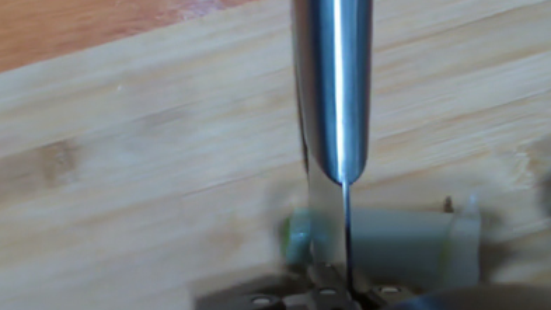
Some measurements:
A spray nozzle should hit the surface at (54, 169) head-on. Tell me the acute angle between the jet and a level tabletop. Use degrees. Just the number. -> 88
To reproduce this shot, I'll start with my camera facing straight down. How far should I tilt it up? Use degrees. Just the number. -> 3
